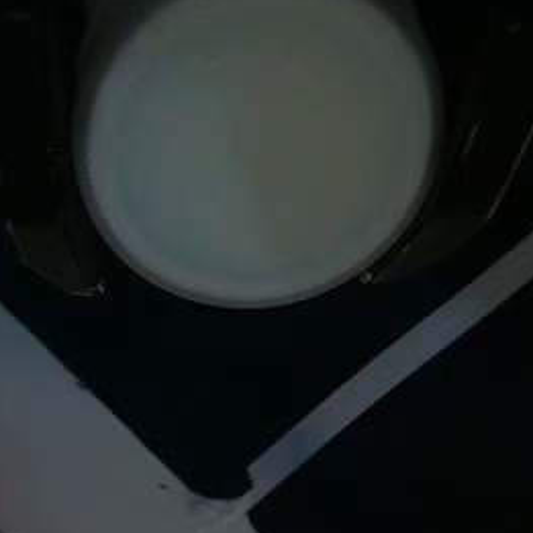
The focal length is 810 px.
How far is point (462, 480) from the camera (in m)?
0.823
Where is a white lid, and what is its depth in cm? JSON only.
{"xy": [258, 129], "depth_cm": 7.1}
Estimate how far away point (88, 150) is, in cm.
7.2
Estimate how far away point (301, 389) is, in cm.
79.7
